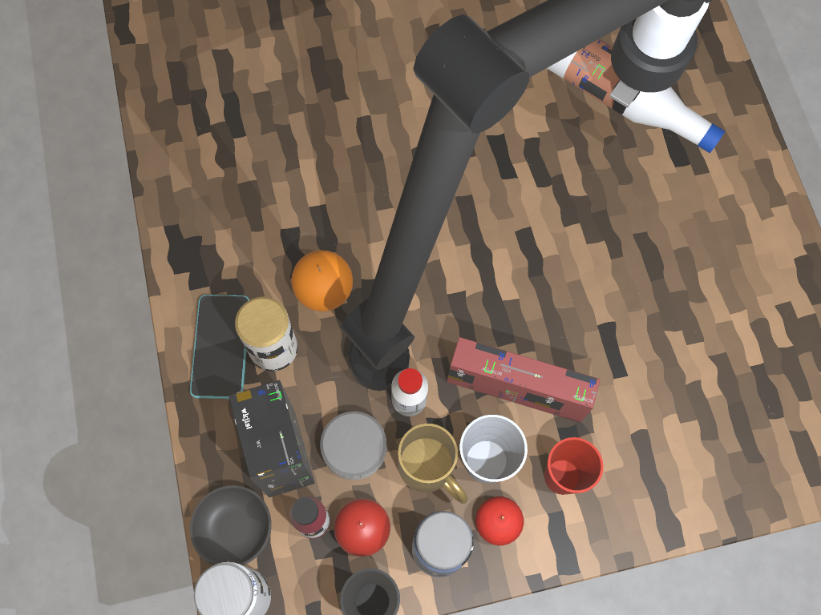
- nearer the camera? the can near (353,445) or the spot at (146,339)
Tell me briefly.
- The can near (353,445) is closer.
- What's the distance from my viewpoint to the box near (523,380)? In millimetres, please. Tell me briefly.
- Depth: 1152 mm.
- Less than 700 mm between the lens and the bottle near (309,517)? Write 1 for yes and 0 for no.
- 0
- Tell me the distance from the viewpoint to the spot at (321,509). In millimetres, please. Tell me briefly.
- Its depth is about 1092 mm.
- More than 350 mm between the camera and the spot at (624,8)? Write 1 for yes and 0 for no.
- 1
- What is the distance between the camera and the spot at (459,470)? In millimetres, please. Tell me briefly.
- I'd say 1201 mm.
